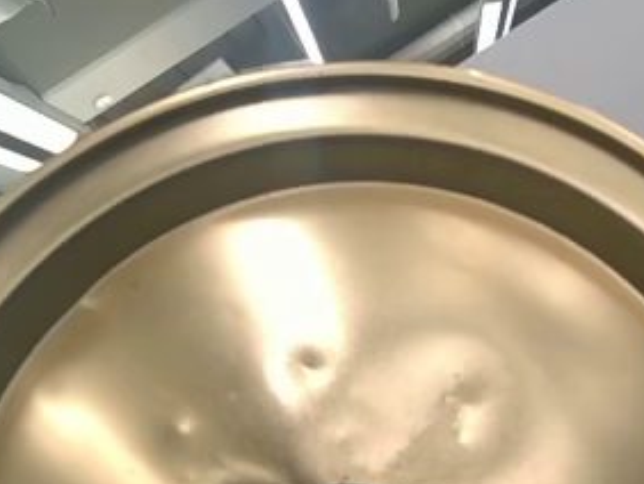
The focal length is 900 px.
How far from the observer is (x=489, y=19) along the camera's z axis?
8.907 ft

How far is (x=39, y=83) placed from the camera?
2.95 metres

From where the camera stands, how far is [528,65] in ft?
1.53

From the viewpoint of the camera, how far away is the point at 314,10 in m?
3.36

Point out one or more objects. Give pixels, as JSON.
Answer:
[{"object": "lid", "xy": [615, 384]}]

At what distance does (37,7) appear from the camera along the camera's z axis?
259.0cm
